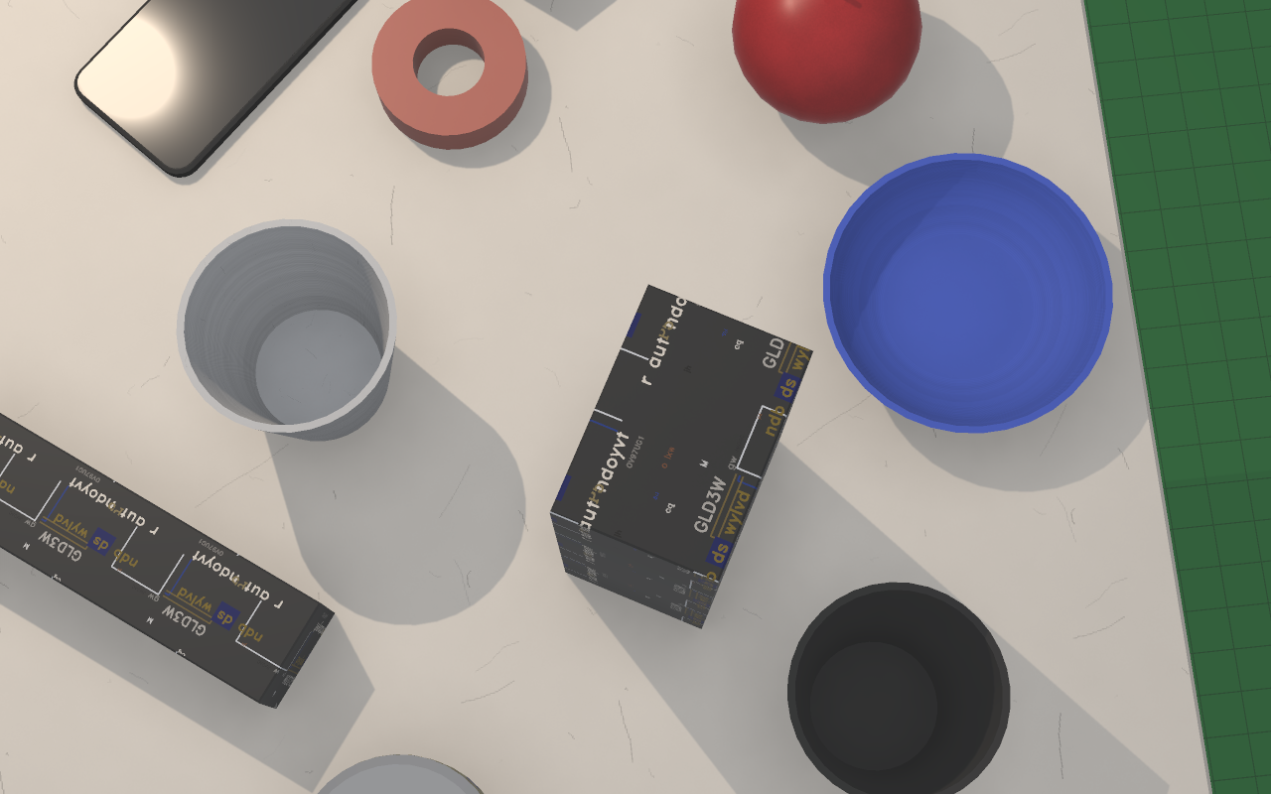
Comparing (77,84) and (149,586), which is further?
(77,84)

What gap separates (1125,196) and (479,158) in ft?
3.330

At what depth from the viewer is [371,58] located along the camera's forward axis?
881 millimetres

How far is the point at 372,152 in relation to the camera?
0.892 m

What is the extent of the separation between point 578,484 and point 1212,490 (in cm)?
114.8

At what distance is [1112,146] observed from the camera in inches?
69.99

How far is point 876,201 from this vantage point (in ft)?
2.833

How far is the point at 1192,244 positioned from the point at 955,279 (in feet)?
3.130

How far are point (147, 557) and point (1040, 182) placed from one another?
16.12 inches

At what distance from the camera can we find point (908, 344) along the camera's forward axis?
2.852 feet

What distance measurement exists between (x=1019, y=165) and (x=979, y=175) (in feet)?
0.058

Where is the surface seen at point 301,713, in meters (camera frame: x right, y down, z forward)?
(-0.141, 0.134, 0.840)

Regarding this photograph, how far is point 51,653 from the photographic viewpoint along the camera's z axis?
2.771 feet

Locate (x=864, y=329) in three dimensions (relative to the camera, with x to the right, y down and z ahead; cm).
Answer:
(10.0, -3.0, 86.5)

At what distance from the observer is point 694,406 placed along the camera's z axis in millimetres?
695

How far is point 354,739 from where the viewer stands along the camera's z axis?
0.837 metres

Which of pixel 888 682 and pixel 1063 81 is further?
pixel 1063 81

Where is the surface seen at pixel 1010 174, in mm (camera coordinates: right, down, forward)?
(163, -97, 863)

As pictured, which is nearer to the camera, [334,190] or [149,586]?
[149,586]

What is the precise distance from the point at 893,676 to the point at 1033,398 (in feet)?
0.436

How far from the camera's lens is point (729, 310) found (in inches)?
34.52
